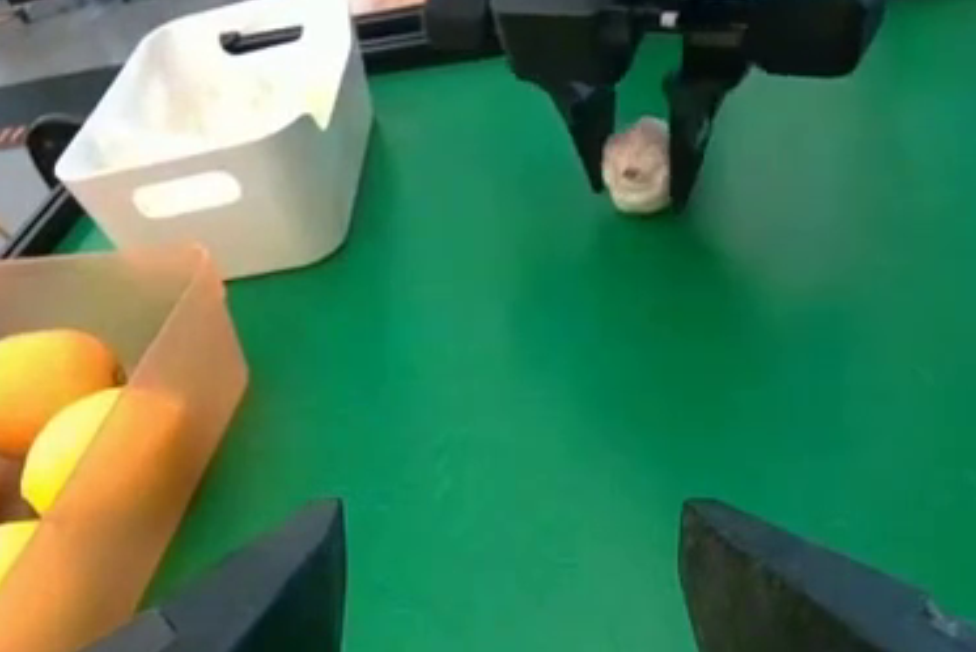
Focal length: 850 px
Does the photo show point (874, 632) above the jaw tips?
No.
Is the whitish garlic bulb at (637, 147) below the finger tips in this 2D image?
No.
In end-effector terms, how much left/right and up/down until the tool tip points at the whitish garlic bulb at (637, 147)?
81 millimetres right and 33 millimetres up to line up with the whitish garlic bulb at (637, 147).
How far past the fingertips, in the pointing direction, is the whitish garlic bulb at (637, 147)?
316 millimetres ahead.
